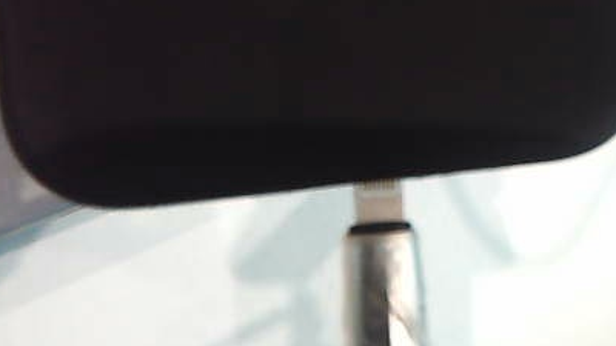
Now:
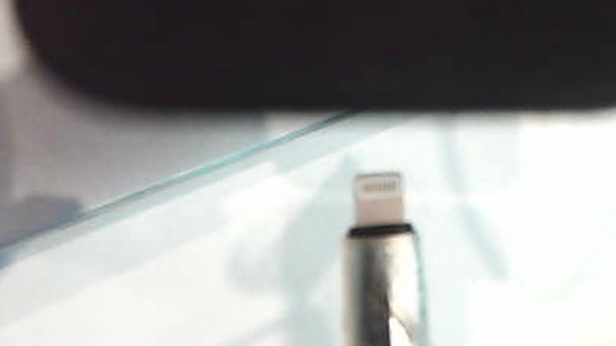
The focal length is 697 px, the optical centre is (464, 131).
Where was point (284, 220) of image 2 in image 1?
[285, 208]
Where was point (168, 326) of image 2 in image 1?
[170, 314]
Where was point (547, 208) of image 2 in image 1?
[551, 196]
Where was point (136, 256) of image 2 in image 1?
[136, 243]
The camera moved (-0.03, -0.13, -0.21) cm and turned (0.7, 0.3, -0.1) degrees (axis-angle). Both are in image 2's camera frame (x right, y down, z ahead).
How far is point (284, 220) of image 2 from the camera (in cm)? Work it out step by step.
Same point in image 1: (285, 208)
Lens distortion: small
Without the rotation = (285, 208) rotated by (-0.7, -0.3, 0.1) degrees = (281, 216)
Shift in y = 216 − 220 = -4 px, too small to triangulate
Depth by eye ≈ 21.6 cm
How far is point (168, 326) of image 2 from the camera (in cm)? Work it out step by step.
Same point in image 1: (170, 314)
Lens distortion: small
Without the rotation = (170, 314) rotated by (-0.7, -0.3, 0.1) degrees = (164, 323)
Shift in x = 164 − 168 = -4 px, too small to triangulate
Depth by eye ≈ 19.0 cm
